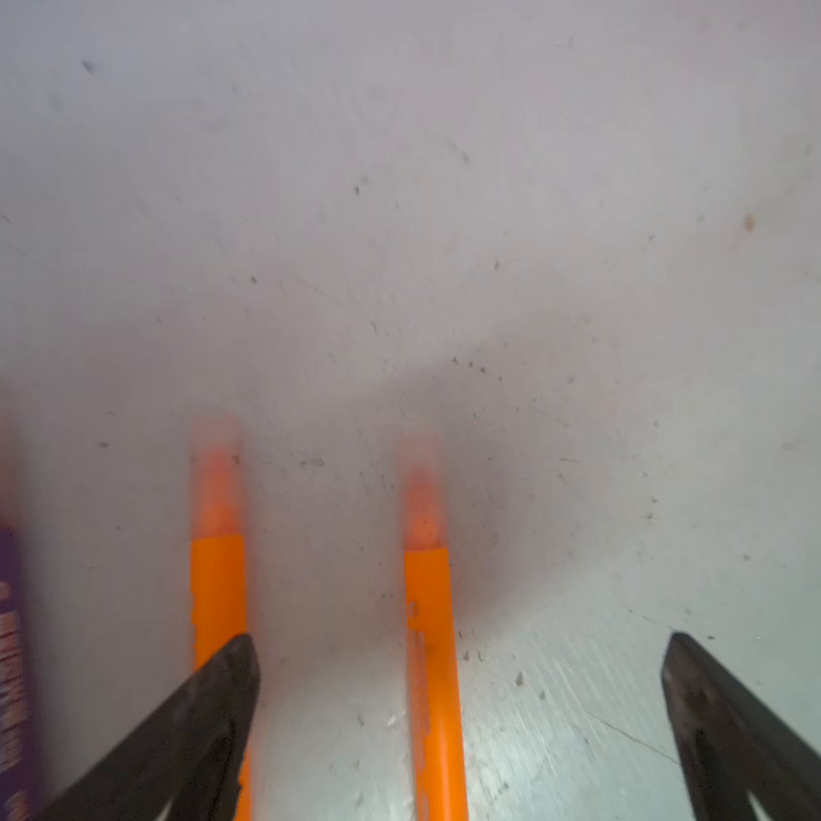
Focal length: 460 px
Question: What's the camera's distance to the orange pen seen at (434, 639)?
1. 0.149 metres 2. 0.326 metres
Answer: 1

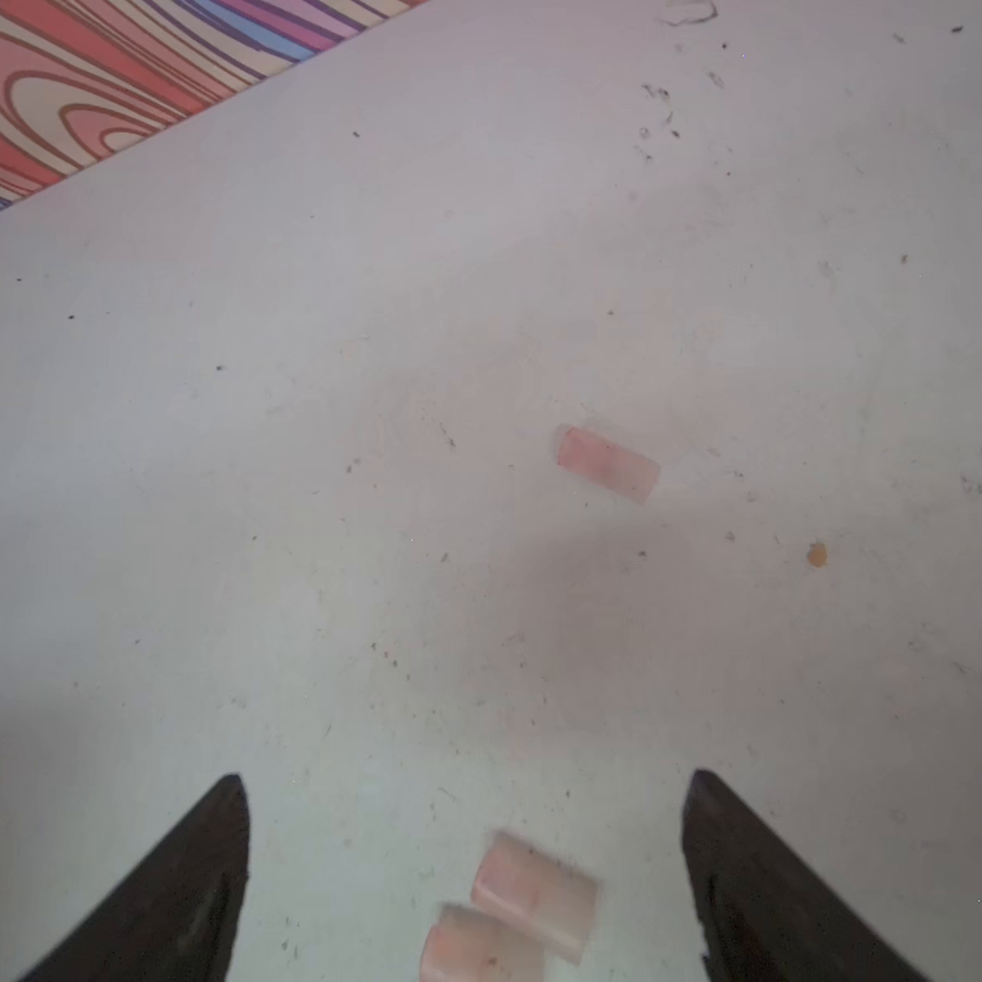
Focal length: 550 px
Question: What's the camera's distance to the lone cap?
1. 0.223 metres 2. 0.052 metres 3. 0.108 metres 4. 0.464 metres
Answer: 1

